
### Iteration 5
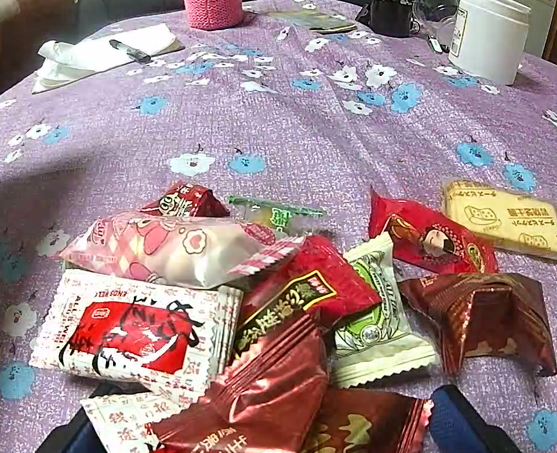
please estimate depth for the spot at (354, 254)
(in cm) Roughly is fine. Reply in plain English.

Roughly 13 cm from the viewpoint.

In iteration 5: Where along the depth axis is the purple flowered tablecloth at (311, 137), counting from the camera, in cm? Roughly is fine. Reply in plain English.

Looks like 21 cm.


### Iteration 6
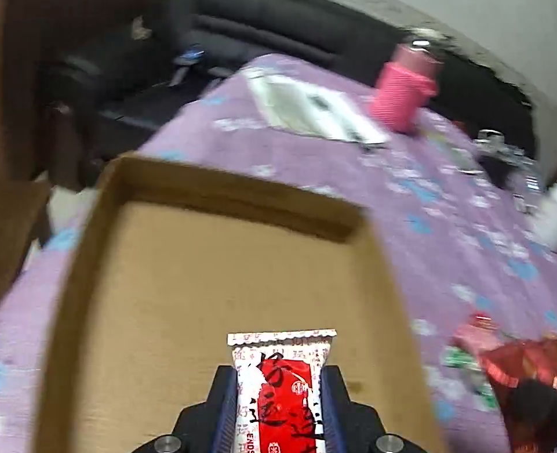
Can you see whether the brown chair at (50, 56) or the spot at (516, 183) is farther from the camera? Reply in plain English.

The brown chair at (50, 56) is deeper.

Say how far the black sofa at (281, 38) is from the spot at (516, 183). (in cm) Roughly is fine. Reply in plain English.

I'd say 108 cm.

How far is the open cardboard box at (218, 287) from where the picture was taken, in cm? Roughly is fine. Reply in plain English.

Its depth is about 22 cm.

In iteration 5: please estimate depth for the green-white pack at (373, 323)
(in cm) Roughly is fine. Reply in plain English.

Maybe 11 cm.

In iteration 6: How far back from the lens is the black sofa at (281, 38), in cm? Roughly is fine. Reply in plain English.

Roughly 132 cm from the viewpoint.

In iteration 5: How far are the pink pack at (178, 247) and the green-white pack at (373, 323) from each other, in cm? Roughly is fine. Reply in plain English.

approx 7 cm

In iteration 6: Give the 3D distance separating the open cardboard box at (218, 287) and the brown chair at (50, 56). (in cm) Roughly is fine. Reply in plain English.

Around 123 cm.

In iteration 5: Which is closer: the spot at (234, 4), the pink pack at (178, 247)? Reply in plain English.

Looks like the pink pack at (178, 247).

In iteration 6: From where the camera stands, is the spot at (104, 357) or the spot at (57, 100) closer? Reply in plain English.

The spot at (104, 357) is closer to the camera.

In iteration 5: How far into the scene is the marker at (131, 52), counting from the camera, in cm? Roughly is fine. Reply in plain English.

36 cm.

